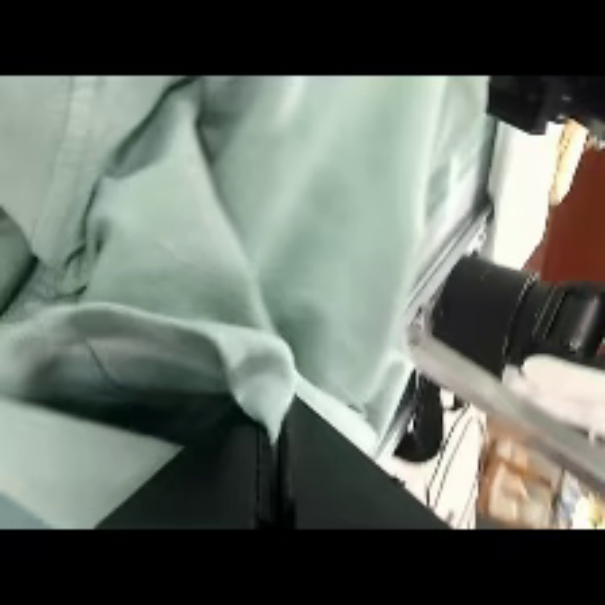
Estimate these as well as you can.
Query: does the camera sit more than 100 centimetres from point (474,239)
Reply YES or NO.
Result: NO.
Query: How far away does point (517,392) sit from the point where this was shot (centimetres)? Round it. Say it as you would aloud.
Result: Fifty-seven centimetres.
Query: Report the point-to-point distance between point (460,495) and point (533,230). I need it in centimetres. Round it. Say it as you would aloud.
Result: Forty-one centimetres.
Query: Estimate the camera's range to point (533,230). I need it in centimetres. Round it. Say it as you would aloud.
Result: Seventy-five centimetres.
